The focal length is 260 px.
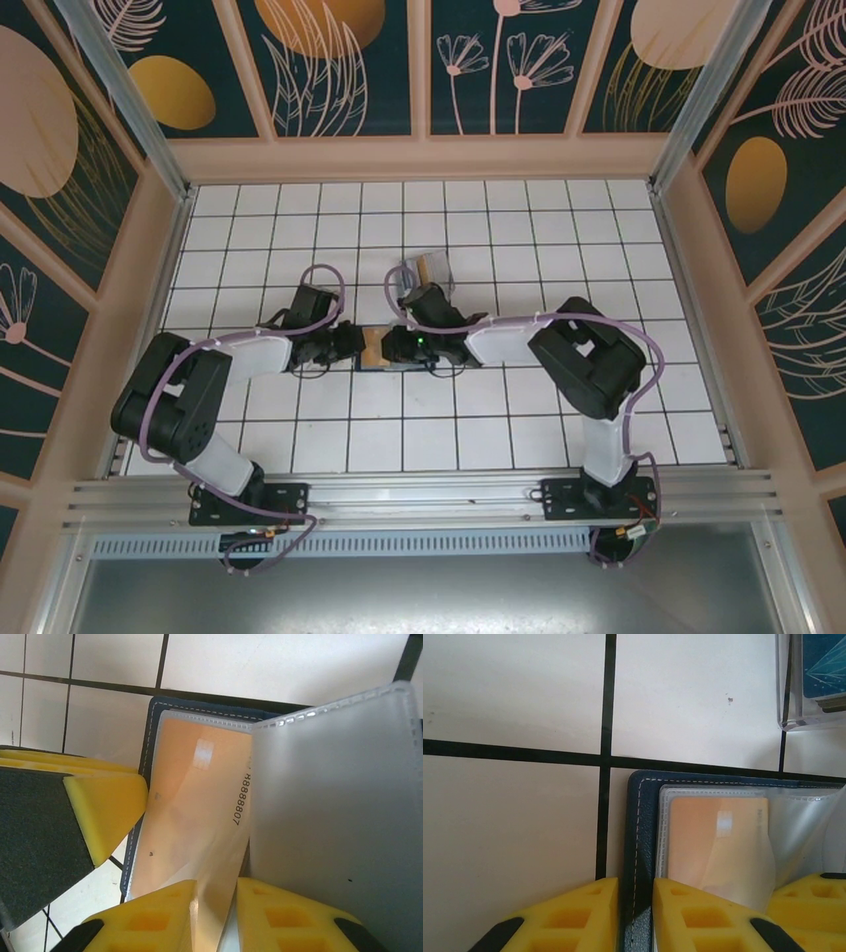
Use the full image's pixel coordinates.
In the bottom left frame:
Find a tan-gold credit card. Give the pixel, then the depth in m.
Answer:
[192,799], 0.106 m

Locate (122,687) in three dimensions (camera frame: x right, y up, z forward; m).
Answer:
(-0.050, 0.061, 0.147)

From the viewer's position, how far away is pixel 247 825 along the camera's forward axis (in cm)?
9.0

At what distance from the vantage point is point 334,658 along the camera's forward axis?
0.256ft

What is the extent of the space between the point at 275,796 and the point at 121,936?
0.187ft

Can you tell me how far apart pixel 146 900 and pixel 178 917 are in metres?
0.013

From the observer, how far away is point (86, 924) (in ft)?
0.206

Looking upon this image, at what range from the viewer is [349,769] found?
70mm

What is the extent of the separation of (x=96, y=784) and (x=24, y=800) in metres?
0.023

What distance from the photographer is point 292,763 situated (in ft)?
0.261

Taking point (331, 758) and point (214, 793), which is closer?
point (331, 758)

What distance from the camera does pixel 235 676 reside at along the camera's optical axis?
0.100 meters

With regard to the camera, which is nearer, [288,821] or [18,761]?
[288,821]

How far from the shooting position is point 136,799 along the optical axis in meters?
0.116

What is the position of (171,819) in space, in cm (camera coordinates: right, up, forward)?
(-1.7, -1.0, 11.4)

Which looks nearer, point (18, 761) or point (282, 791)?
point (282, 791)

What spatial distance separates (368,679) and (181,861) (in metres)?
0.091

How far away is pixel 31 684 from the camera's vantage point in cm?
23.5
